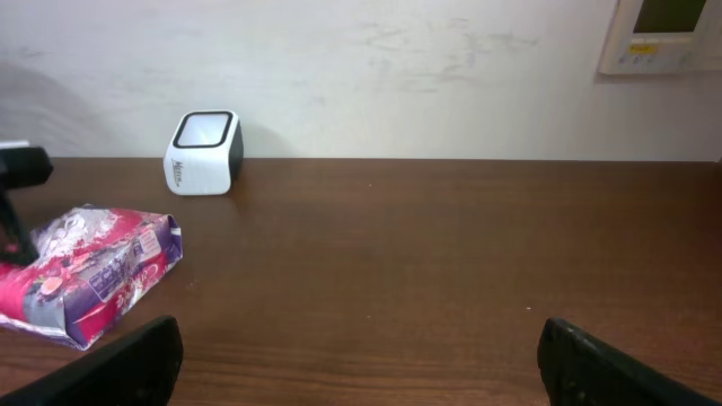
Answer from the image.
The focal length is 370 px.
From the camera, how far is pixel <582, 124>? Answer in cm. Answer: around 58.5 centimeters
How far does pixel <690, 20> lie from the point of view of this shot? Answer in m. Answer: around 0.496 meters
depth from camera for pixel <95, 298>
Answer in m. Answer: around 0.293 meters
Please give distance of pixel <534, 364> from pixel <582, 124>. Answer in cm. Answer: around 45.6 centimeters
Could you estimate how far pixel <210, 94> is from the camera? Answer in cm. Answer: around 58.8 centimeters
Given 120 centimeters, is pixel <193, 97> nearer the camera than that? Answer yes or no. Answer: yes
